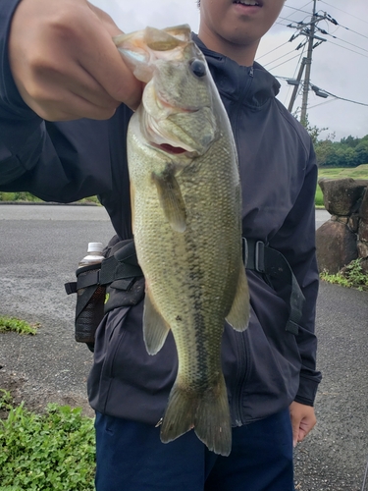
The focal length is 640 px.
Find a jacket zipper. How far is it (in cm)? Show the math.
Position in the image: (243, 335)
Endpoints: (240, 423), (252, 67)
Apparent span = √((252 - 240)² + (423 - 67)²) = 356 px
Real span ≈ 63.9 cm
Depth = focal length · real span / apparent span = 640 · 63.9 / 356 = 114.9 cm
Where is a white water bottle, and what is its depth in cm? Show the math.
Position in the image: (95, 299)
Endpoints: (86, 342), (94, 243)
Apparent span = √((94 - 86)² + (342 - 243)²) = 99 px
Real span ≈ 19.6 cm
Depth = focal length · real span / apparent span = 640 · 19.6 / 99 = 126.7 cm
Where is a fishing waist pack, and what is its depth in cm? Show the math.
Position in the image: (130, 285)
Endpoints: (67, 291), (292, 275)
Apparent span = √((292 - 67)² + (291 - 275)²) = 226 px
Real span ≈ 43.6 cm
Depth = focal length · real span / apparent span = 640 · 43.6 / 226 = 123.5 cm
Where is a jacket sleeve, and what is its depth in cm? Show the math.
Position in the image: (305, 276)
Endpoints: (307, 404), (311, 144)
Apparent span = √((311 - 307)² + (404 - 144)²) = 260 px
Real span ≈ 55.7 cm
Depth = focal length · real span / apparent span = 640 · 55.7 / 260 = 137.1 cm
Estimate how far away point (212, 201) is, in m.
1.01
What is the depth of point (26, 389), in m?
1.82
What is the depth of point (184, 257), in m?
1.03
